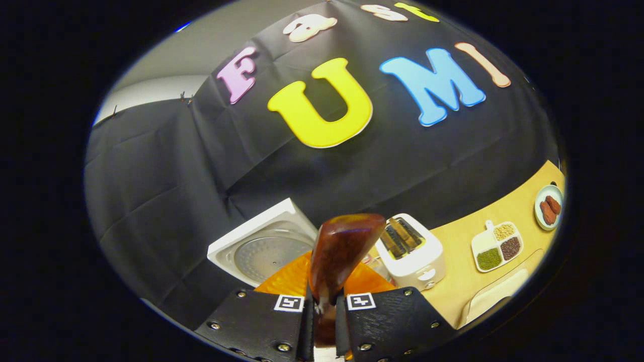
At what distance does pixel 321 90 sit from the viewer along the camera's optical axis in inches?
17.93

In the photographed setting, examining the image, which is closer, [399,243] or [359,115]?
[399,243]

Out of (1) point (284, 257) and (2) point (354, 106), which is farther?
(2) point (354, 106)

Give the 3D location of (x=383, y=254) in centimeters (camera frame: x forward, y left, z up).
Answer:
(30.5, -13.0, -17.2)

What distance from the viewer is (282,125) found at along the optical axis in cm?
54.3

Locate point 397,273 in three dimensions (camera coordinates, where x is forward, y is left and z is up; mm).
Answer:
(241, -140, -191)

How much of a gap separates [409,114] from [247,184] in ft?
2.32

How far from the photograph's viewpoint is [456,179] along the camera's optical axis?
0.43 metres

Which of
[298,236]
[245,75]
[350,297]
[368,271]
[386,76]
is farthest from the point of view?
[245,75]

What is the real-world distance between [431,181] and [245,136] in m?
0.76

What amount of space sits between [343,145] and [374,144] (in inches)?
3.98

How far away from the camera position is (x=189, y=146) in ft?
2.12

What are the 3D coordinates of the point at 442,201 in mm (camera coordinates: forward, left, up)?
(467, -429, -71)

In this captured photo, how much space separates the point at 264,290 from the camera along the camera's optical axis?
0.247 ft

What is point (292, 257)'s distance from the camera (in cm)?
26.4

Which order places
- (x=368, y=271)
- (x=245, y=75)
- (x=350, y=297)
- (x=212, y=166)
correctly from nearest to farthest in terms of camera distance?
(x=350, y=297), (x=368, y=271), (x=245, y=75), (x=212, y=166)

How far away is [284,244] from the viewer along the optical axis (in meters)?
0.25

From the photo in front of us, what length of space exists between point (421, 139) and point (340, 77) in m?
0.34

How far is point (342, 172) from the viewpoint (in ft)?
1.78

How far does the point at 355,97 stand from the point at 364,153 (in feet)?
0.68

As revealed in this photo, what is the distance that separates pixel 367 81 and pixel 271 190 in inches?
23.10

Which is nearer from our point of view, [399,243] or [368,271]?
[368,271]

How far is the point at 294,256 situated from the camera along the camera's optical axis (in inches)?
10.37
